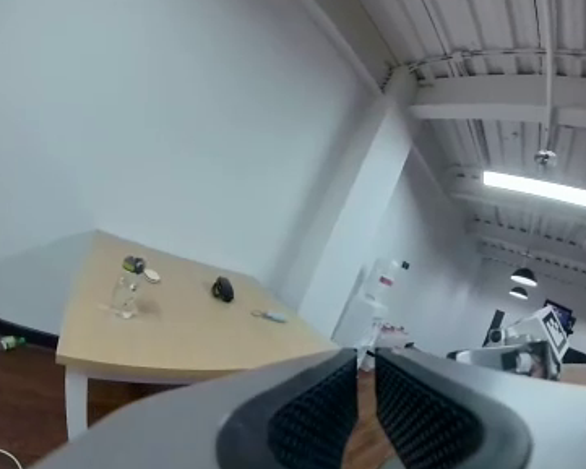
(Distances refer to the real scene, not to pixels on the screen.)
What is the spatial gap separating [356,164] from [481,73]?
3.672 feet

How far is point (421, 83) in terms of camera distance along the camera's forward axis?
1.56 metres

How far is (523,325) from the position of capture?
204 millimetres

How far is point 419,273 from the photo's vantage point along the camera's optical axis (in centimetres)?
285.5

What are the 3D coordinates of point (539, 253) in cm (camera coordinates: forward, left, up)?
(254.4, -370.4, -31.3)

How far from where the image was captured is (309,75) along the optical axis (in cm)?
133.7

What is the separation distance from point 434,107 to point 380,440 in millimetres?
2287

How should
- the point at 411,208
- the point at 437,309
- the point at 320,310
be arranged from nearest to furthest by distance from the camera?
the point at 320,310 < the point at 411,208 < the point at 437,309

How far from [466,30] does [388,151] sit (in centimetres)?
95.9

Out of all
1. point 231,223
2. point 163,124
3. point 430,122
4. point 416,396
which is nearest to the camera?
point 416,396

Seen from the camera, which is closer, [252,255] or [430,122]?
[252,255]

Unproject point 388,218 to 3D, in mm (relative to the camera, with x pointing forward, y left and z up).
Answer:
(2194, -900, 157)

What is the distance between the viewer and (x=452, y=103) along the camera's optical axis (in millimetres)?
1308

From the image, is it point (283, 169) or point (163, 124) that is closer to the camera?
point (163, 124)

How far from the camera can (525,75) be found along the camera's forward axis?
935mm

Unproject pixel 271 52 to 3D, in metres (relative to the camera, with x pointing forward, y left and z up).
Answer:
(1.183, 0.158, 0.982)

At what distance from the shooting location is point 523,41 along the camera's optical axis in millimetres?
777

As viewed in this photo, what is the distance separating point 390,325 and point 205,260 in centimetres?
241.1

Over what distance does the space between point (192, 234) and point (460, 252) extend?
13.012 feet

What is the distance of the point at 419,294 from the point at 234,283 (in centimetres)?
272.5

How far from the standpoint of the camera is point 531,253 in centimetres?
266.9

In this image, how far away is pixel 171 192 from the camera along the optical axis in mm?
1172

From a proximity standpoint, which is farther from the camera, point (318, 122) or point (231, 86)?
point (318, 122)
